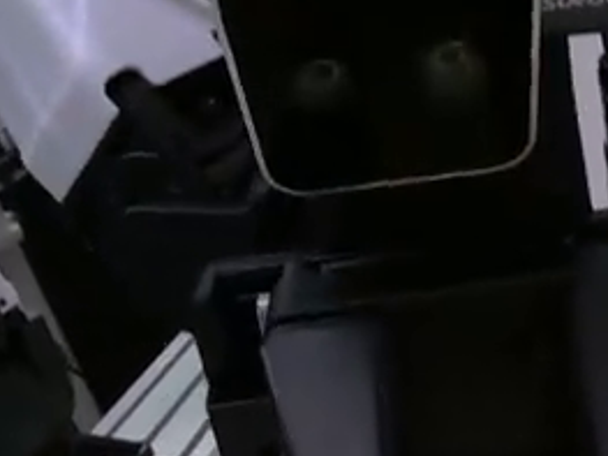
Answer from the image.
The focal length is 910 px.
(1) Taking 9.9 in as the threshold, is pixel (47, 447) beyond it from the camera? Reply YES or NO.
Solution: YES
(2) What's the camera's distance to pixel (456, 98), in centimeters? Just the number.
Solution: 11.7
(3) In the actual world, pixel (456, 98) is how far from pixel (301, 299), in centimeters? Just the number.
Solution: 4.9
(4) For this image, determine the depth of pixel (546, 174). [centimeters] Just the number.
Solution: 14.9
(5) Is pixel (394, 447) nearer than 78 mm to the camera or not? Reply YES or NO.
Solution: NO
